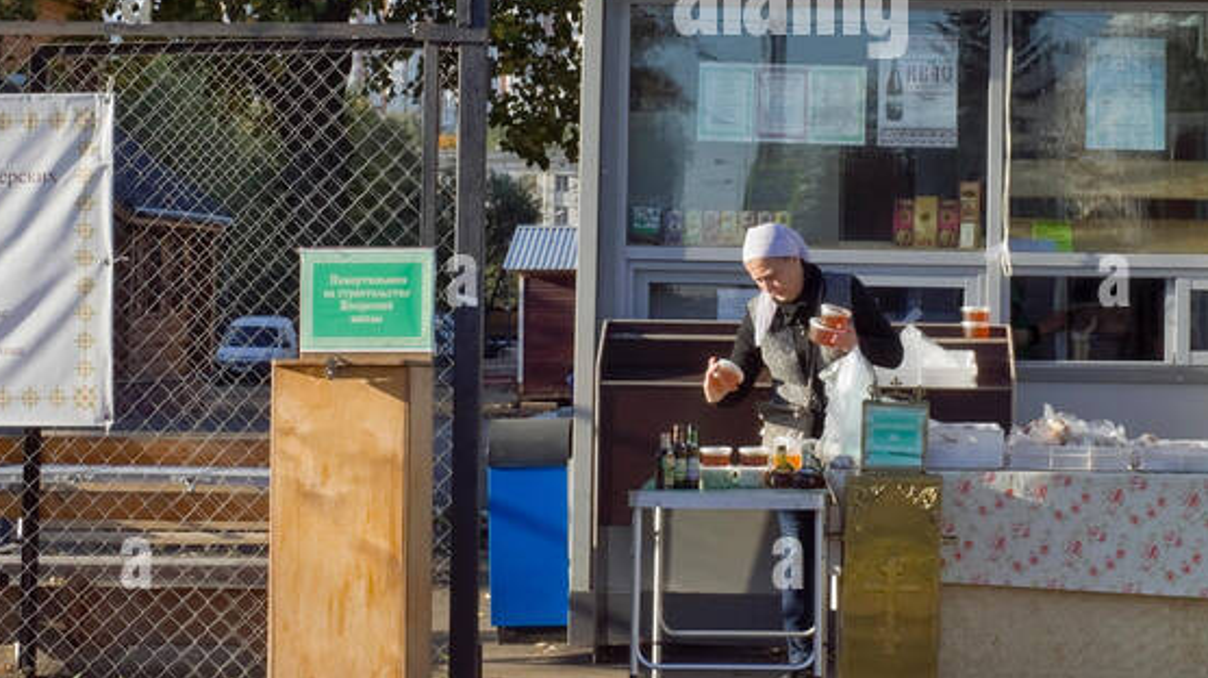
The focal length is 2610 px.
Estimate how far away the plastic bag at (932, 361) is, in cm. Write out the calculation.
Edges: (878, 373), (977, 379)
Actual size ≈ 39.2 cm
Apparent size = √((977 - 878)² + (379 - 373)²) = 99 px
Distance from the camera = focal length · actual size / apparent size = 2610 · 39.2 / 99 = 1033.5 cm
